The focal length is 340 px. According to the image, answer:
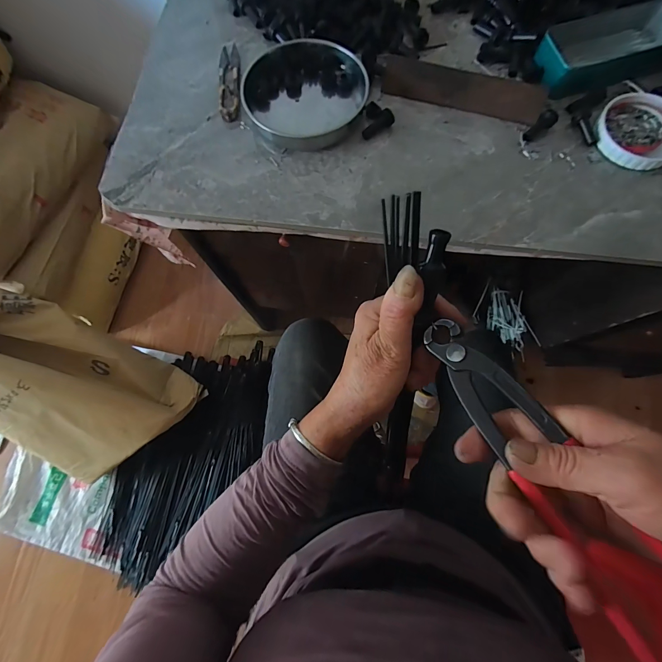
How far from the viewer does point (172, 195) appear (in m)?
0.382

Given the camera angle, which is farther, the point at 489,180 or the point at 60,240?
the point at 60,240

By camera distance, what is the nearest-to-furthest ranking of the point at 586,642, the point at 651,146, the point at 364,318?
1. the point at 364,318
2. the point at 651,146
3. the point at 586,642

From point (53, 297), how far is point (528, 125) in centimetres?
122.6

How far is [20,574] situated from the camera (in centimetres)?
104.4

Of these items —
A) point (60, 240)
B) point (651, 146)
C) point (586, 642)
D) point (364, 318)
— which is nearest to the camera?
point (364, 318)

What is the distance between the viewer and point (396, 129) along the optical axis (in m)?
0.395

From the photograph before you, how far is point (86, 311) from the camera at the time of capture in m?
1.106

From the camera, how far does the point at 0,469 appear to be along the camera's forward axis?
1123 mm

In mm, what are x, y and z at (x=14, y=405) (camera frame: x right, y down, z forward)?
(-730, 172, 775)

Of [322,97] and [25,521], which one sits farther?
[25,521]

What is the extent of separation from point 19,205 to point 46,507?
90.8cm

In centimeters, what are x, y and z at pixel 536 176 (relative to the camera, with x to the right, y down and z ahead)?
(22.7, -17.1, 37.1)

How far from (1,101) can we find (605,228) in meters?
1.386

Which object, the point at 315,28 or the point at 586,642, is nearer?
the point at 315,28

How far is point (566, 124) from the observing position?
390 millimetres

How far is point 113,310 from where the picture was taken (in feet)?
3.867

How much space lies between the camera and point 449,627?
0.222m

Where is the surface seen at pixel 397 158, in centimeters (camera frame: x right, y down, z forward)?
(7.6, -19.6, 38.2)

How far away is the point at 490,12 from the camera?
0.428 metres

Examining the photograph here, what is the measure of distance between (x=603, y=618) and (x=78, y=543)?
136.5cm

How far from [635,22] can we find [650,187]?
0.770 ft

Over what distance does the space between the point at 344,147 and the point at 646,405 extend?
1.417 m
